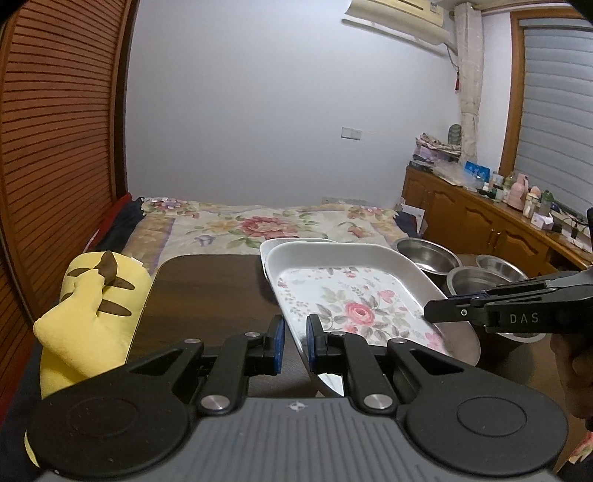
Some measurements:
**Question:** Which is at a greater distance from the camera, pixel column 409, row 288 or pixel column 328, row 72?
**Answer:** Pixel column 328, row 72, I'd say.

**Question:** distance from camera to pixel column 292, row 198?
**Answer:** It's roughly 223 cm from the lens.

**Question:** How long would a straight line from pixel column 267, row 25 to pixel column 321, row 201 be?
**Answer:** Around 153 cm.

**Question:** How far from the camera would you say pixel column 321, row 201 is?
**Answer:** Around 229 cm.

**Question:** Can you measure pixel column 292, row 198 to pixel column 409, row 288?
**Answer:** Estimated: 207 cm.

